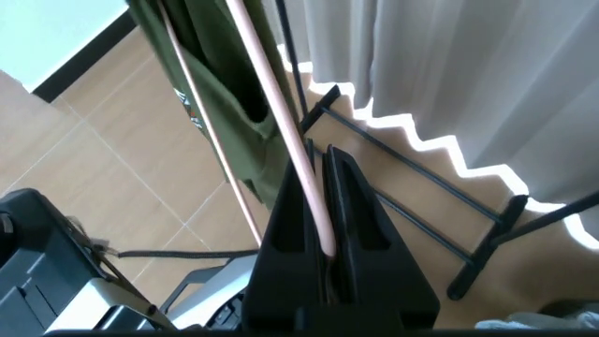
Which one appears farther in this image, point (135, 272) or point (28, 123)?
point (28, 123)

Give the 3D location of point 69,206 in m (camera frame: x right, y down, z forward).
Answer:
(-0.931, 0.149, 1.224)

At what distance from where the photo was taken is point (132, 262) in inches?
42.94

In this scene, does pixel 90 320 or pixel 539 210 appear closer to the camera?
pixel 90 320

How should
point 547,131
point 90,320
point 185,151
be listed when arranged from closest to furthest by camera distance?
point 90,320 → point 547,131 → point 185,151

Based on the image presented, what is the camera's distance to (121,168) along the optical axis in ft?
4.07

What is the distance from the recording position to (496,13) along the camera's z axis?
0.52 meters

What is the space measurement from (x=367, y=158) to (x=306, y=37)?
448mm

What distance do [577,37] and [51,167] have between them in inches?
69.56

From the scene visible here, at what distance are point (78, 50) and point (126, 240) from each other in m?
0.96

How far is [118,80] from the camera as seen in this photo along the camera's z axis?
140.8cm

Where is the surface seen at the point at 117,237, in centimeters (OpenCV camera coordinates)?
(-68.2, 25.5, 113.8)

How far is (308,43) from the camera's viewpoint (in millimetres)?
976

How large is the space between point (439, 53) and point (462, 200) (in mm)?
470

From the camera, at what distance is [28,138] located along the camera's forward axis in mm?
1399

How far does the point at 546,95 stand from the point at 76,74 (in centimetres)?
182.4

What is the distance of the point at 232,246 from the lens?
1.05 meters

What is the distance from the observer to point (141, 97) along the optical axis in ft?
4.42

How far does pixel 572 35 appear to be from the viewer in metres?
0.53

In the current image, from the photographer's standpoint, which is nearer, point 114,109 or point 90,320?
point 90,320

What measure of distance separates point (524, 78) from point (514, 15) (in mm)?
195

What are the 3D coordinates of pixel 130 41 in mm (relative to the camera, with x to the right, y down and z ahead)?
(-824, -630, 1477)

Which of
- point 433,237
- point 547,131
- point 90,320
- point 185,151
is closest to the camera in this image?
point 90,320
